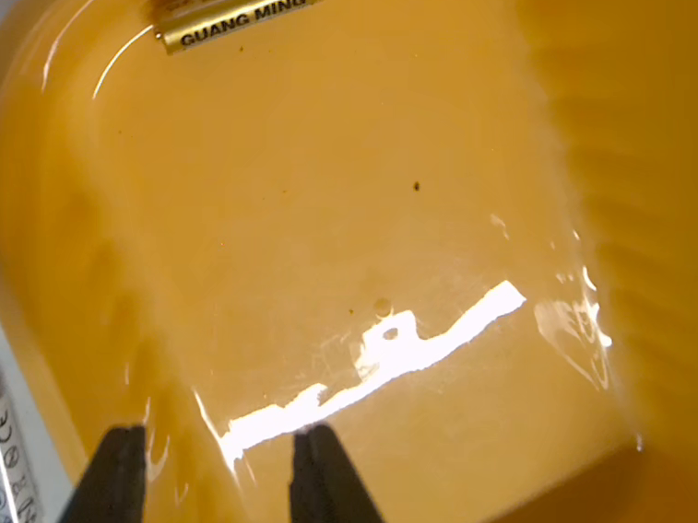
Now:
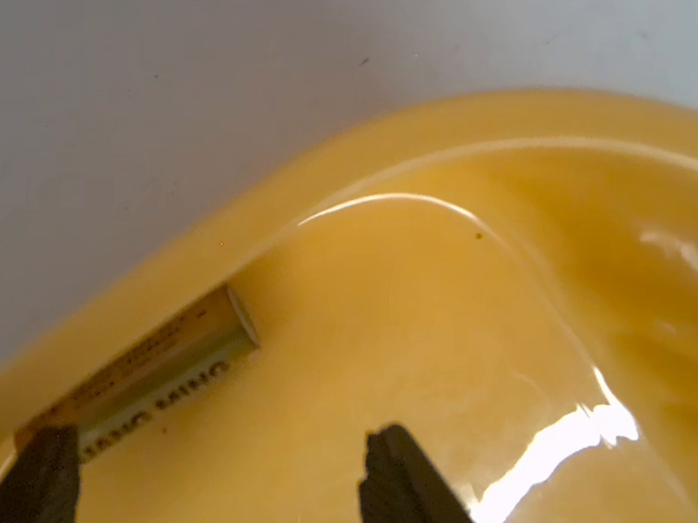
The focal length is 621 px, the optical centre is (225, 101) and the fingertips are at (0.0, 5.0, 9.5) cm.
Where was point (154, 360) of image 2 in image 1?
out of view
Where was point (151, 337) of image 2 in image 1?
out of view
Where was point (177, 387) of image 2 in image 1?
[269, 3]
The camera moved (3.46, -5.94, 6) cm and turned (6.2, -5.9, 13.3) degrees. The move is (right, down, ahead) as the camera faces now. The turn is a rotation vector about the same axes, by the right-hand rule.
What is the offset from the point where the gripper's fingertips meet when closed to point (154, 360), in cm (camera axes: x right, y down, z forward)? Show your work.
Same point in image 1: out of view, so can't triangulate
Estimated depth: about 11.2 cm
Right of the camera: about -1.3 cm
Down from the camera: about 4.4 cm
From the fingertips = (right, down, depth) - fingertips = (-1.3, 4.4, 11.2) - (0.0, 5.0, 9.5) = (-1.3, -0.6, 1.7) cm
Between the fingers? no
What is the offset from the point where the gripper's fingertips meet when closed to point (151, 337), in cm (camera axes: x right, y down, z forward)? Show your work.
Same point in image 1: out of view, so can't triangulate
Estimated depth: about 11.4 cm
Right of the camera: about -1.3 cm
Down from the camera: about 4.1 cm
From the fingertips = (right, down, depth) - fingertips = (-1.3, 4.1, 11.4) - (0.0, 5.0, 9.5) = (-1.3, -0.9, 1.9) cm
Between the fingers? no
